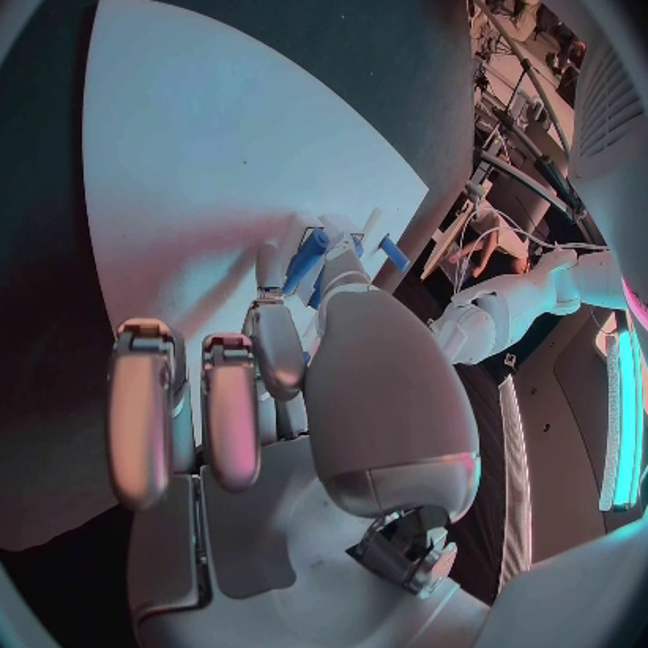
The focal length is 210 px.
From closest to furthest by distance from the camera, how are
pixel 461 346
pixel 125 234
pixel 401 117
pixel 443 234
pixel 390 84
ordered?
pixel 125 234 → pixel 390 84 → pixel 401 117 → pixel 461 346 → pixel 443 234

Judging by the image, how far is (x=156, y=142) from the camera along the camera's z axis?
0.049 meters

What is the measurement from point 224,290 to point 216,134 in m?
0.081

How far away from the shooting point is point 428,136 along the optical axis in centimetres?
19.4

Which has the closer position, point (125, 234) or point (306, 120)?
point (125, 234)

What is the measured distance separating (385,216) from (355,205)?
3.13 inches

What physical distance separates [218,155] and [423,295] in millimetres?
2704

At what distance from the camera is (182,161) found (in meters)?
0.061

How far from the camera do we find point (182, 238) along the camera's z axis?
82 millimetres

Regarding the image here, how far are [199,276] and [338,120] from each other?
4.30 inches

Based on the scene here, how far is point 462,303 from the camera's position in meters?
0.367

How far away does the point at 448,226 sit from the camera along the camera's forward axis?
4.947 ft

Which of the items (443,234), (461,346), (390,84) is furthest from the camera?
(443,234)

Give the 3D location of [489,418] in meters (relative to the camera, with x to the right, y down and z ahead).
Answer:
(1.907, 0.875, 1.941)

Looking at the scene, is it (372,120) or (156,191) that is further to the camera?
(372,120)

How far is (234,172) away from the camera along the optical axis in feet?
0.269

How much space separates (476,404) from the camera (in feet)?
6.341

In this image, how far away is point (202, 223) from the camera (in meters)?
0.086

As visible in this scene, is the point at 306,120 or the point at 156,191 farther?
the point at 306,120

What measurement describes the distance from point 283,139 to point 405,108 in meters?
0.125

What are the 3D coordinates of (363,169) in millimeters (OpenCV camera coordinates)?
(33, -98, 151)

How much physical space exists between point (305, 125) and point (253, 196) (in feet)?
0.134

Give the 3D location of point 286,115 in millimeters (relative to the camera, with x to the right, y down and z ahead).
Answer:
(-17, -79, 80)
